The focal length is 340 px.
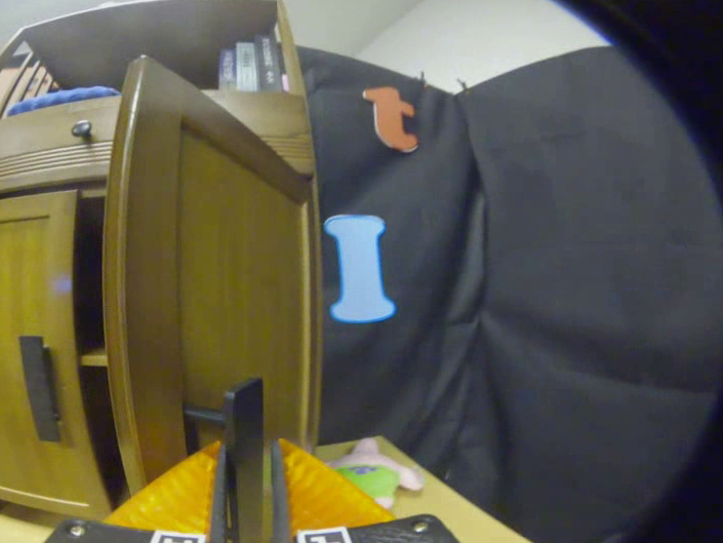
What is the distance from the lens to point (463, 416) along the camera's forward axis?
1.125 meters

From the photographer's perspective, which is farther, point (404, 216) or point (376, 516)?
point (404, 216)

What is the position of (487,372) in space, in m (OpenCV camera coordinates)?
(0.485, 0.380, 1.093)

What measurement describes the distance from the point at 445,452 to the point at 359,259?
0.913 m

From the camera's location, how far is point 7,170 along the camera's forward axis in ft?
0.637

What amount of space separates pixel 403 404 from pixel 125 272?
3.361 ft

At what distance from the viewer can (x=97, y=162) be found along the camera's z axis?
0.847 ft

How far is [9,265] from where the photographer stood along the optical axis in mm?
199

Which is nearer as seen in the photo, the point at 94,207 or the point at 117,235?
the point at 117,235

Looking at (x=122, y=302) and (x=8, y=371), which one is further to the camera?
(x=8, y=371)

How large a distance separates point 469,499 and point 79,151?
5.129 feet

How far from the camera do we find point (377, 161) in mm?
964

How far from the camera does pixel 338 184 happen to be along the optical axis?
89.3 centimetres

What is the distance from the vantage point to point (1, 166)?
0.188 m

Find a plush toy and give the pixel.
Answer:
[376,472]

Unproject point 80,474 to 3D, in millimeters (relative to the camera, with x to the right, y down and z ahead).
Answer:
(-311, 280, 210)

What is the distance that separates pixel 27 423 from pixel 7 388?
0.055 metres

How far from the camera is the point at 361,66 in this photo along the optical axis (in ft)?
3.226
